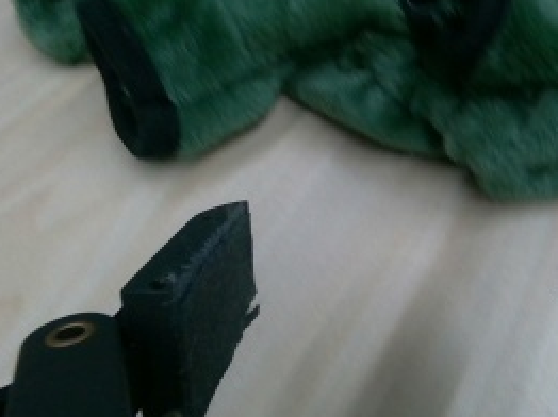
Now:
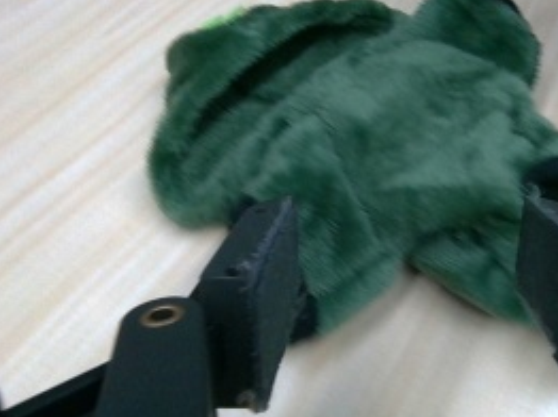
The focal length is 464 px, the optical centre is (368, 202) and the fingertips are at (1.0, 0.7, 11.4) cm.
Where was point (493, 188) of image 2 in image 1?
out of view
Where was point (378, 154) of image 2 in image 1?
out of view
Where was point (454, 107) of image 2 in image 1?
out of view
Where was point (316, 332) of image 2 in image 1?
[180, 147]
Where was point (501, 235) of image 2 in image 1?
[381, 51]
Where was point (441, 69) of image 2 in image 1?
out of view
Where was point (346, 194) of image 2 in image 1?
[213, 1]
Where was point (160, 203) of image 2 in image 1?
[27, 31]
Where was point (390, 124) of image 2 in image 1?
out of view
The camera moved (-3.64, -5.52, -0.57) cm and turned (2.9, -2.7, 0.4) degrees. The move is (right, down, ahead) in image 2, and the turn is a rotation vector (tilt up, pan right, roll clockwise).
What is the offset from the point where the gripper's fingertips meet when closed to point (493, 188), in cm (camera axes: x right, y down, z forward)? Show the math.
In image 1: out of view, so can't triangulate
Estimated depth ≈ 15.7 cm
Right of the camera = (x - centre x) × depth / focal length = (493 - 368) × 15.7 / 464 = 4.2 cm
Down from the camera = (y - centre y) × depth / focal length = (188 - 202) × 15.7 / 464 = -0.5 cm
From the fingertips = (right, down, depth) - fingertips = (4.2, -0.5, 15.7) - (1.0, 0.7, 11.4) = (3.2, -1.2, 4.3) cm
Between the fingers? no
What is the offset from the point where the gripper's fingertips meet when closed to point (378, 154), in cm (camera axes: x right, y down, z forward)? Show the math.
In image 1: out of view, so can't triangulate
Estimated depth ≈ 16.8 cm
Right of the camera = (x - centre x) × depth / focal length = (378 - 368) × 16.8 / 464 = 0.4 cm
Down from the camera = (y - centre y) × depth / focal length = (154 - 202) × 16.8 / 464 = -1.7 cm
From the fingertips = (right, down, depth) - fingertips = (0.4, -1.7, 16.8) - (1.0, 0.7, 11.4) = (-0.6, -2.4, 5.4) cm
Between the fingers? no
